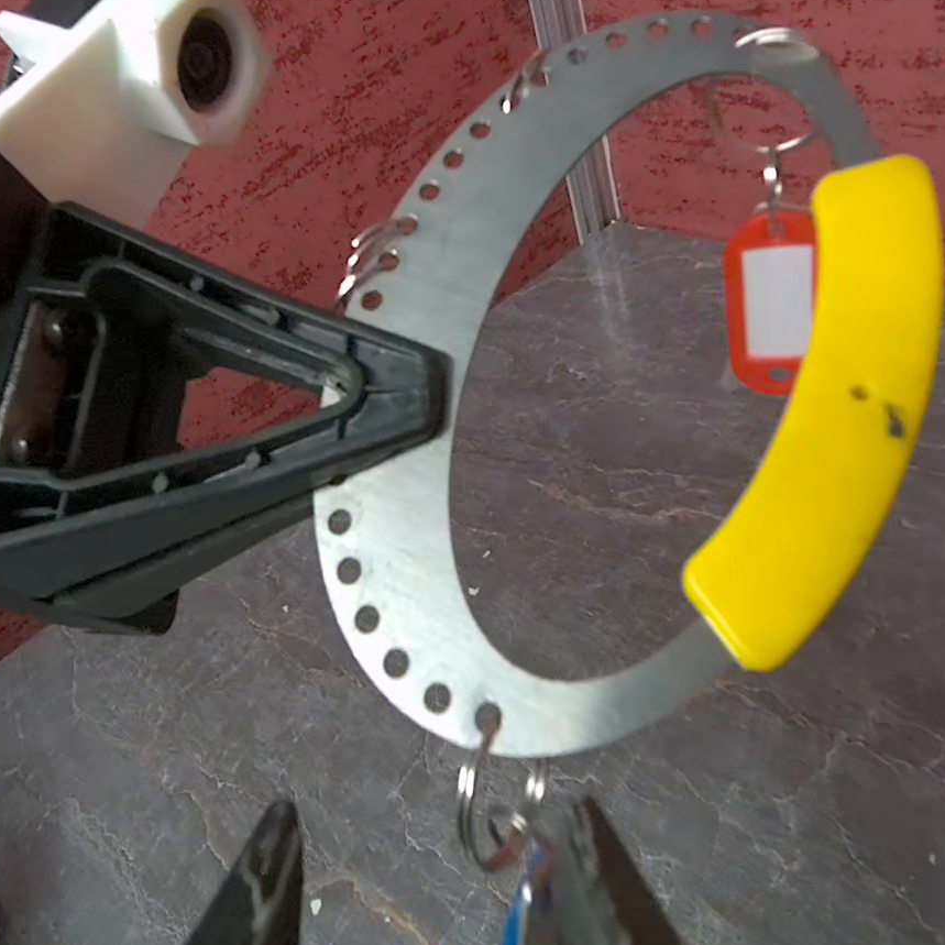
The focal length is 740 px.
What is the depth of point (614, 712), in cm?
10.8
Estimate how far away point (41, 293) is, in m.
0.129
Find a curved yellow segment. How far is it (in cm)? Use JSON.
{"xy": [849, 398], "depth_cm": 11.0}
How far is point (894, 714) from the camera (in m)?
0.328
